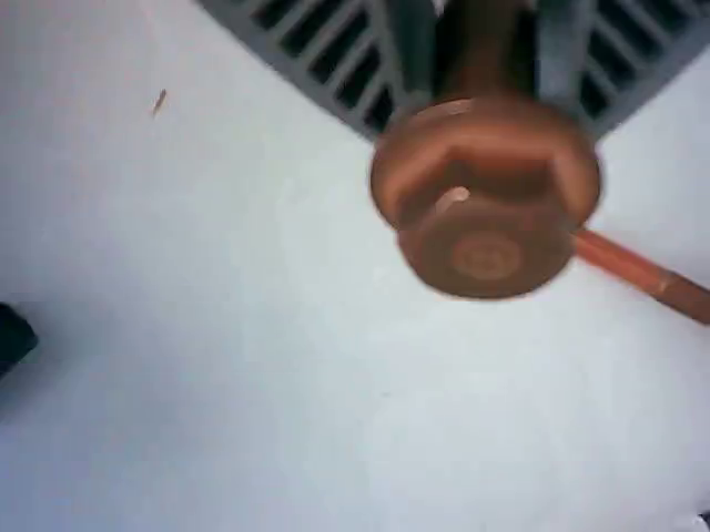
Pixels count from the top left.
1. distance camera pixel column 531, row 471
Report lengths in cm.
approx. 29 cm
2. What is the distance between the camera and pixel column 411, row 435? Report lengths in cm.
approx. 30 cm
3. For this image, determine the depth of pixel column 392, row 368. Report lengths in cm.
approx. 31 cm
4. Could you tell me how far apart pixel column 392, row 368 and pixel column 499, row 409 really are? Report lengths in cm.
approx. 7 cm
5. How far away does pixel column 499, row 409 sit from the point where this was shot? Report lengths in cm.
approx. 30 cm
